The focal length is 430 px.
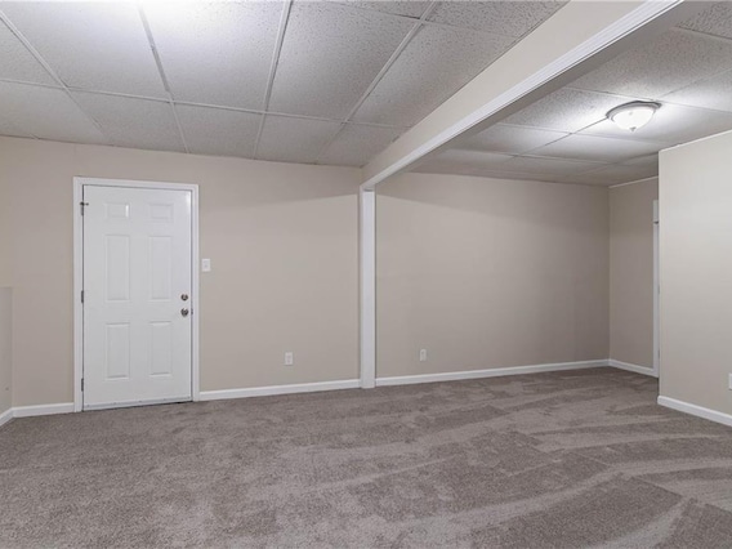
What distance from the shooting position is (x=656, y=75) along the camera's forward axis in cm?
260

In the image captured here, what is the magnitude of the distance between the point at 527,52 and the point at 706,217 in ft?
8.98

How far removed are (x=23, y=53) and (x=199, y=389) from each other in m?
3.02

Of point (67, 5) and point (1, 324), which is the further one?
point (1, 324)

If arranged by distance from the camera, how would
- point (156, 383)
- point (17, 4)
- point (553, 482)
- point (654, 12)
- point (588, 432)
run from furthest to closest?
1. point (156, 383)
2. point (588, 432)
3. point (553, 482)
4. point (17, 4)
5. point (654, 12)

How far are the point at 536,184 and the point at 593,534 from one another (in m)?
4.33

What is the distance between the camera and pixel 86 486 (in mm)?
2541

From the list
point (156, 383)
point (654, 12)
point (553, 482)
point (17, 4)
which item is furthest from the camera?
point (156, 383)

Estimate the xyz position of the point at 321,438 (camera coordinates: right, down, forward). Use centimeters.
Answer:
(-34, 125, 329)

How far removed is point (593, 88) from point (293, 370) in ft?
11.7

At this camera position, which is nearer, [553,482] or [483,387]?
[553,482]

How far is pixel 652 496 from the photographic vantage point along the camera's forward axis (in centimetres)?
246

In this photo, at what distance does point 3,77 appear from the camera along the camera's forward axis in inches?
102

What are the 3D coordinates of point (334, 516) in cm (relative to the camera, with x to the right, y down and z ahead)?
(-17, 125, 225)

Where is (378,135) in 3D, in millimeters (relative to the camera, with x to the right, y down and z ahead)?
(101, -1175, 3688)

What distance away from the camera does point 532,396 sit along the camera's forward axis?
443cm

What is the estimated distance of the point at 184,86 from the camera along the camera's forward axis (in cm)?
272

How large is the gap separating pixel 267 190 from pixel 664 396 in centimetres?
434

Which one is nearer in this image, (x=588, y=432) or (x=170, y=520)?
(x=170, y=520)

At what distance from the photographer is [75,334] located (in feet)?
12.8

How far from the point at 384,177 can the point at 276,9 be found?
227cm

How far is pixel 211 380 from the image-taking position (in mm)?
4285

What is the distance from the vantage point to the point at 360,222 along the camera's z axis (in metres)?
4.78
